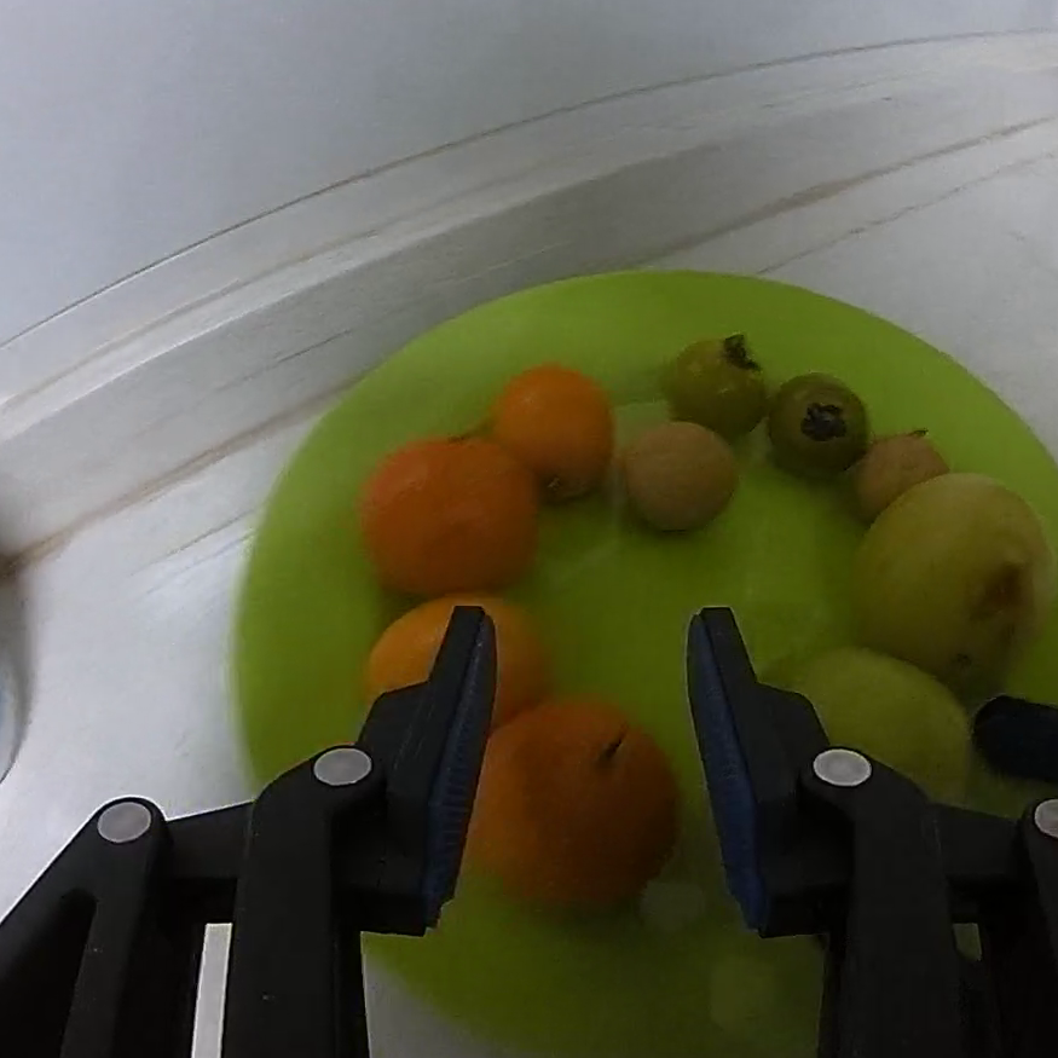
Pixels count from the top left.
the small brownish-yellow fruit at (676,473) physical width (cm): 3
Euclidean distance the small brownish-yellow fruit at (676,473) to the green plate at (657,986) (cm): 12
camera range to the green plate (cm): 11
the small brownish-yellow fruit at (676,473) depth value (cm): 18
